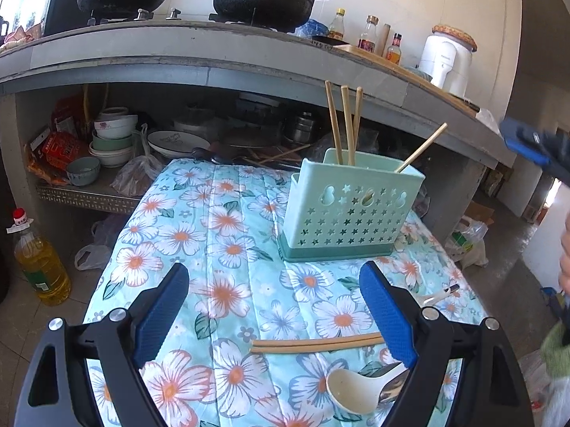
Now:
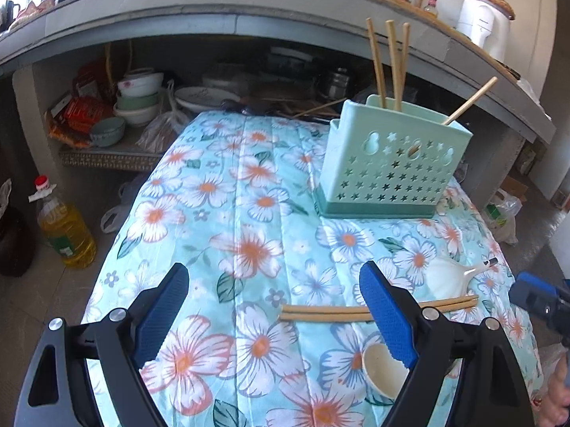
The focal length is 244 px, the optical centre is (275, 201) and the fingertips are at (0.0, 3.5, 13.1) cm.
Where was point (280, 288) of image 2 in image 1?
[249, 326]
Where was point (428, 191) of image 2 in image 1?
[384, 231]
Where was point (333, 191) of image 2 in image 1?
[294, 239]
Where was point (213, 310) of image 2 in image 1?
[192, 345]
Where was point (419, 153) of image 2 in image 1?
[373, 200]
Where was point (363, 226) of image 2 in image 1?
[323, 268]
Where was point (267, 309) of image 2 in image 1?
[240, 344]
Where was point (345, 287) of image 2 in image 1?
[308, 323]
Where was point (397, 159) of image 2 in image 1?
[352, 207]
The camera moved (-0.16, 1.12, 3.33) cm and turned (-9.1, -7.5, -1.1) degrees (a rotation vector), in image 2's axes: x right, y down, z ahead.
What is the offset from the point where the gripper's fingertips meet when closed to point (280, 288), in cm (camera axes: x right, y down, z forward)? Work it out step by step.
In image 1: (249, 326)
Lens distortion: too large to triangulate
Estimated depth ≈ 20.7 cm
Right of the camera ≈ 0.4 cm
Down from the camera ≈ 7.7 cm
From the fingertips = (right, down, depth) - fingertips = (0.4, 7.7, 20.7) - (0.0, 3.5, 13.1) = (0.4, 4.2, 7.6) cm
Between the fingers? no
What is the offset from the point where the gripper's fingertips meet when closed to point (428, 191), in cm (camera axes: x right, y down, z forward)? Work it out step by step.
In image 1: (384, 231)
Lens distortion: too large to triangulate
Estimated depth ≈ 28.7 cm
Right of the camera ≈ 21.0 cm
Down from the camera ≈ -1.4 cm
From the fingertips = (right, down, depth) - fingertips = (21.0, -1.4, 28.7) - (0.0, 3.5, 13.1) = (21.0, -4.9, 15.6) cm
Between the fingers? no
